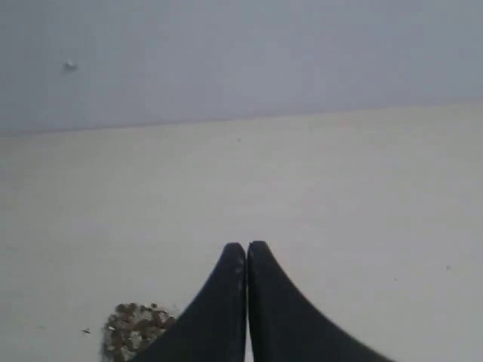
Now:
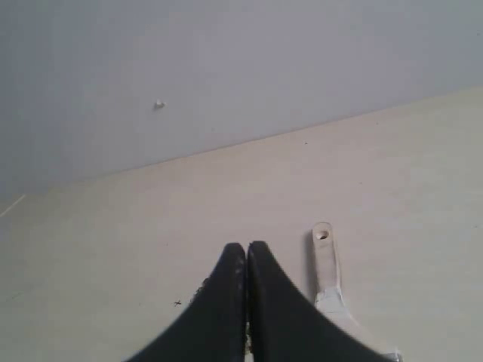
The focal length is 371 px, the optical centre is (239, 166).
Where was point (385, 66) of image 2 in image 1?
[326, 70]
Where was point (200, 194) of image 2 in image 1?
[114, 184]
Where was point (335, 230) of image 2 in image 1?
hidden
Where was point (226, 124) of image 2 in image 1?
[151, 99]
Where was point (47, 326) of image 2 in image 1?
out of view
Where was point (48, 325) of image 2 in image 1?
out of view
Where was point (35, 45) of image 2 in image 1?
out of view
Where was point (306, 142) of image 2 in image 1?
[236, 137]
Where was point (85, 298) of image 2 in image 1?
out of view
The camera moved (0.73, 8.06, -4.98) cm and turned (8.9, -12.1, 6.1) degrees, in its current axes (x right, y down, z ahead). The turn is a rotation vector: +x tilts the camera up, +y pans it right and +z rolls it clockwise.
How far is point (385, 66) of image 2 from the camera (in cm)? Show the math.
Same point in image 1: (326, 70)
Lens distortion: small
Without the rotation = (326, 70) rotated by (-8.9, 12.1, -6.1) degrees = (402, 112)
Parallax in y = 112 - 66 = 46 px
Pixels from centre = 112 - 166 = -54 px
Depth = (focal length · move down - pixels from centre · move ahead) / parallax = (371 · 8.06 - (-54) · (-4.98)) / 46 = (2990.26 - 268.92) / 46 = 2721.34 / 46 = 59.2 cm
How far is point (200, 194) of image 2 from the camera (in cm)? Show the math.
Same point in image 1: (114, 184)
Lens distortion: small
Without the rotation = (114, 184) rotated by (-8.9, 12.1, -6.1) degrees = (200, 249)
Parallax in y = 249 - 194 = 55 px
Pixels from centre = 249 - 166 = 83 px
Depth = (focal length · move down - pixels from centre · move ahead) / parallax = (371 · 8.06 - 83 · (-4.98)) / 55 = (2990.26 - (-413.34)) / 55 = 3403.6 / 55 = 61.9 cm
